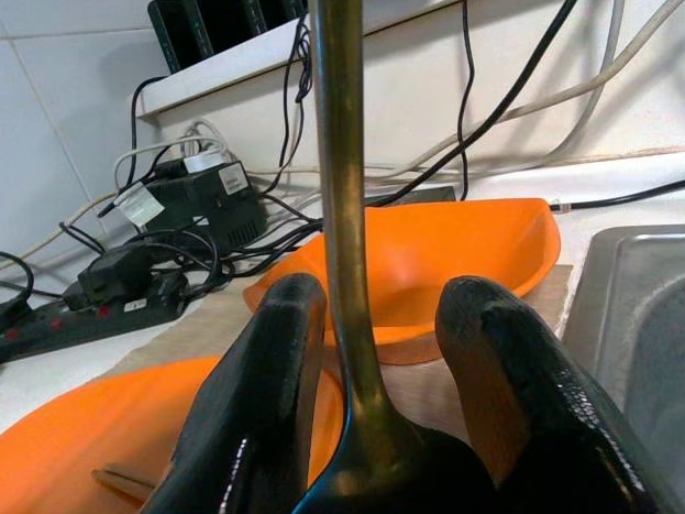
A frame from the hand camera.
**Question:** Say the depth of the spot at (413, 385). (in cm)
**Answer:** 25.3 cm

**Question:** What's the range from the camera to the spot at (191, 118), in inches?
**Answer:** 26.8 in

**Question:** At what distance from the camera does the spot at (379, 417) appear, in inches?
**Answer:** 3.4 in

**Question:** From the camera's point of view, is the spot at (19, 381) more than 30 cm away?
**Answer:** yes

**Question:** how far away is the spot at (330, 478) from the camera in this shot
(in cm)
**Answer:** 7.9 cm

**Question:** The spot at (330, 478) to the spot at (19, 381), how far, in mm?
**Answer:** 466 mm

